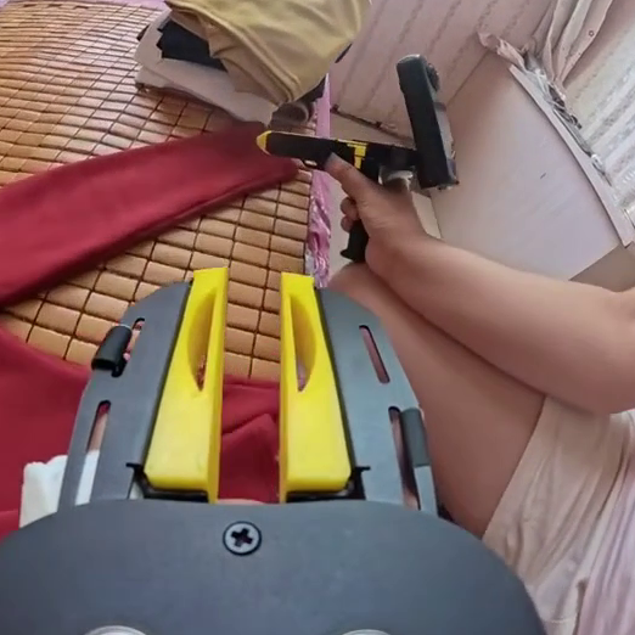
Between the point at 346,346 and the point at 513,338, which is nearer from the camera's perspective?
the point at 346,346

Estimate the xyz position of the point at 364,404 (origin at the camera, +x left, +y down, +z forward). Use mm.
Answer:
(-11, 21, 81)

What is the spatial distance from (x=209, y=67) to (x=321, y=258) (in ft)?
0.98

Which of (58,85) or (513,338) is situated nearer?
(513,338)

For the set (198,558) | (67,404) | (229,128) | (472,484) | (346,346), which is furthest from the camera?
(229,128)

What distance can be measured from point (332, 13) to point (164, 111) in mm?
285

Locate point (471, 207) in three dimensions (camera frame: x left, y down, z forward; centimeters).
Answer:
(-63.8, -42.2, 128.9)

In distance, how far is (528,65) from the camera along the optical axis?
1.04 metres

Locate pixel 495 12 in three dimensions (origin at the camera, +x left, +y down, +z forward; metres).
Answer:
(-0.827, -1.208, 0.977)

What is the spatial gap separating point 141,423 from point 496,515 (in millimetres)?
332

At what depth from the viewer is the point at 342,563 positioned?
49mm

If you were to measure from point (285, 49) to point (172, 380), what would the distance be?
1.419ft

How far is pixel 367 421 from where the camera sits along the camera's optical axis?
0.08 m

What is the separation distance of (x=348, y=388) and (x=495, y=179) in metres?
1.39

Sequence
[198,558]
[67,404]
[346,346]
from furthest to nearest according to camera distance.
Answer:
[67,404]
[346,346]
[198,558]

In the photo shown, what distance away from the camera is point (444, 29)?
1.08 meters

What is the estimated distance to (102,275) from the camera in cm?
28.0

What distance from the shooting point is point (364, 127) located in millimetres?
1546

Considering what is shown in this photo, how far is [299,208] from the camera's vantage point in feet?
1.33

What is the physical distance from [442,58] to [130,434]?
1.74m

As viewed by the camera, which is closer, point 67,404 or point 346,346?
point 346,346

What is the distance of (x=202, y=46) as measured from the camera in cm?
33.3

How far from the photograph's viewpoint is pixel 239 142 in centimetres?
40.7
